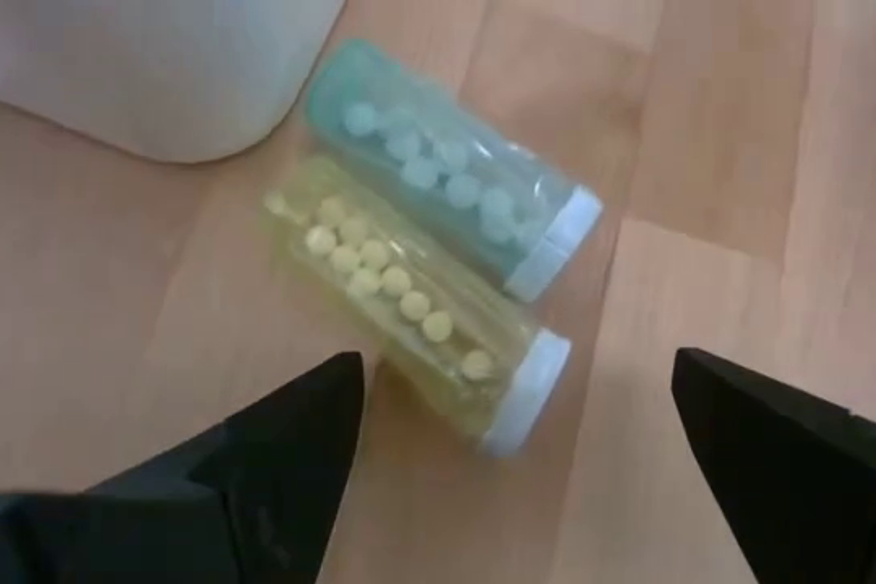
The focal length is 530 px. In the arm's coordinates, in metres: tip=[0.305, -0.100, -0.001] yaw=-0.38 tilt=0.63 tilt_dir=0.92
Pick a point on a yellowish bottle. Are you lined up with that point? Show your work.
Yellowish bottle: pixel (422, 300)
Spot straight below the gripper: (528, 382)
Offset right in the image ≈ -0.023 m
Offset up in the image ≈ 0.014 m
Image right, in the arm's axes = (cos(yaw), sin(yaw)) = (cos(-0.38), sin(-0.38)) = (0.929, -0.371)
Image up, in the arm's axes = (-sin(yaw), cos(yaw)) = (0.371, 0.929)
Move = offset right × image right + offset up × image up = -0.023 × (0.929, -0.371) + 0.014 × (0.371, 0.929) = (-0.016, 0.022) m
Goal = tip + move = (0.305, -0.100) + (-0.016, 0.022) = (0.289, -0.078) m
Distance to move = √((-0.016)² + 0.022²) = 0.027 m
Lined up (within 0.02 m)? 0.027 ≥ 0.02, so no
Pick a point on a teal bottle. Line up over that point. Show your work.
Teal bottle: pixel (445, 163)
Spot straight below the gripper: (528, 382)
Offset right in the image ≈ -0.020 m
Offset up in the image ≈ 0.044 m
Image right, in the arm's axes = (cos(yaw), sin(yaw)) = (cos(-0.38), sin(-0.38)) = (0.929, -0.371)
Image up, in the arm's axes = (-sin(yaw), cos(yaw)) = (0.371, 0.929)
Move = offset right × image right + offset up × image up = -0.020 × (0.929, -0.371) + 0.044 × (0.371, 0.929) = (-0.002, 0.048) m
Goal = tip + move = (0.305, -0.100) + (-0.002, 0.048) = (0.303, -0.052) m
Distance to move = √((-0.002)² + 0.048²) = 0.048 m
Lined up already (within 0.02 m)? 0.048 ≥ 0.02, so no
